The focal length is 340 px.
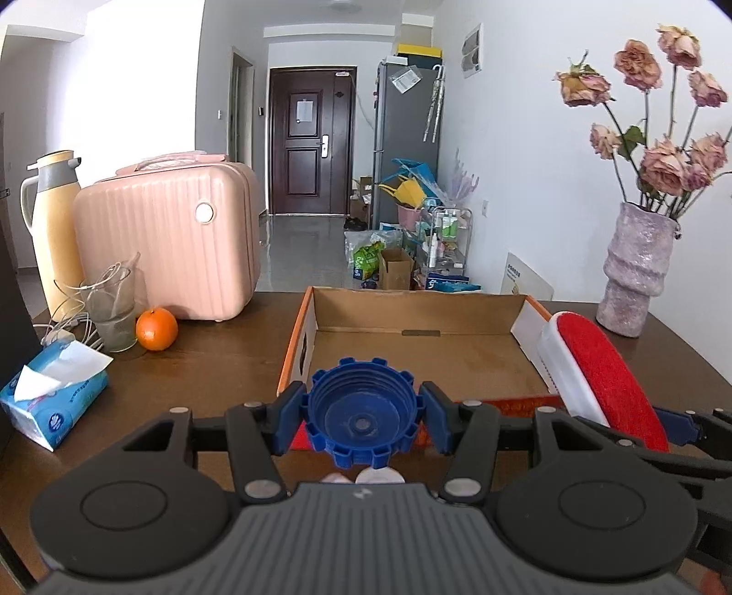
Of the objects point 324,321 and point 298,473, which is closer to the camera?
point 298,473

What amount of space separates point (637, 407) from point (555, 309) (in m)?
0.515

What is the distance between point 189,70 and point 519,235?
258.5cm

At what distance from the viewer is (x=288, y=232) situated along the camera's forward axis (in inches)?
151.99

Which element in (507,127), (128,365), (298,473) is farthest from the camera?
(507,127)

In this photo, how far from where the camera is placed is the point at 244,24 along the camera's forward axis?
2582 millimetres

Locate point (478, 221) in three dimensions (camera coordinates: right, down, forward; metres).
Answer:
(0.673, -0.490, 1.895)

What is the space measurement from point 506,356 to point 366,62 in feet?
15.225

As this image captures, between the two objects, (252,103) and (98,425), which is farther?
(252,103)

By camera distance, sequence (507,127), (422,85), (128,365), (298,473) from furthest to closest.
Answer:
(422,85) → (507,127) → (128,365) → (298,473)

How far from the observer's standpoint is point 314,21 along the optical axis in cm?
315.0

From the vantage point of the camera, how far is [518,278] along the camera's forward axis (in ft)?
4.577

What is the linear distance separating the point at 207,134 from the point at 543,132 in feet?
8.321

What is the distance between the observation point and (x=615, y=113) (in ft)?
2.248

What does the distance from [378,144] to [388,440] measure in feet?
9.849

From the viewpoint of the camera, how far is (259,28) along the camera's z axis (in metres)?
3.043

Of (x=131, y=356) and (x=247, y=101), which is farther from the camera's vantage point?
(x=247, y=101)

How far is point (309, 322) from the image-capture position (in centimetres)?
43.7

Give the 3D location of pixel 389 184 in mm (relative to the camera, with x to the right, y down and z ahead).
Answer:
(217, -1035, 2805)

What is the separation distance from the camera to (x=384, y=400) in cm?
14.9

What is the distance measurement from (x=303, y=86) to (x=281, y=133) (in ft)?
2.430

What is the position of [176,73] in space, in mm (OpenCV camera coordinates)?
(-1462, -1803, 1915)

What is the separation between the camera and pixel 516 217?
56.10 inches
